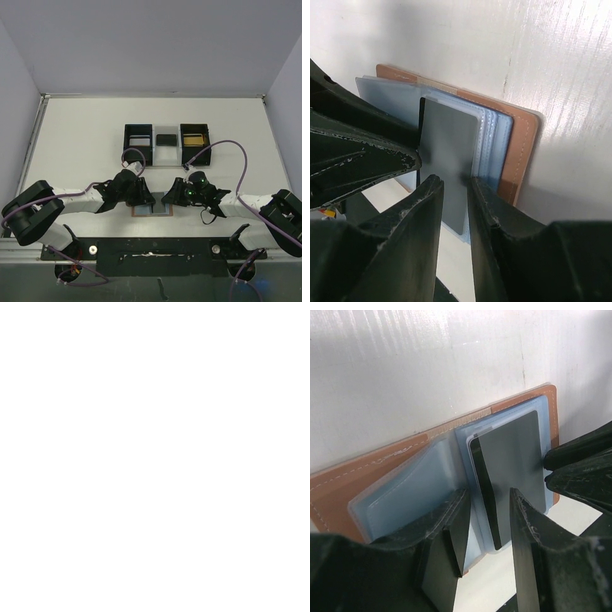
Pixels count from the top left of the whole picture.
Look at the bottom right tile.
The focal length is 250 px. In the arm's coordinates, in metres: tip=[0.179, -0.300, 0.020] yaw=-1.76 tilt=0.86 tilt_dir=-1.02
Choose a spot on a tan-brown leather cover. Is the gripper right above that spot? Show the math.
Tan-brown leather cover: pixel (336, 492)
Where the gripper would land: (483, 487)
Error right in the picture: about -0.075 m
Error up in the picture: about 0.018 m, ignoring height (the point only appears below the landing spot because of the viewpoint)
Picture right, in the arm's axes = (cos(yaw), sin(yaw)) = (cos(-1.76), sin(-1.76)) = (-0.188, -0.982)
Picture up, in the arm's axes = (-sin(yaw), cos(yaw)) = (0.982, -0.188)
Move = error right * picture right + error up * picture up = -0.075 * (-0.188, -0.982) + 0.018 * (0.982, -0.188) = (0.032, 0.070) m
New position = tip + move = (0.179, -0.300) + (0.032, 0.070) = (0.211, -0.230) m
Distance to move = sqrt(0.032^2 + 0.070^2) = 0.077 m
Lined up (within 0.02 m)? 0.077 >= 0.02, so no
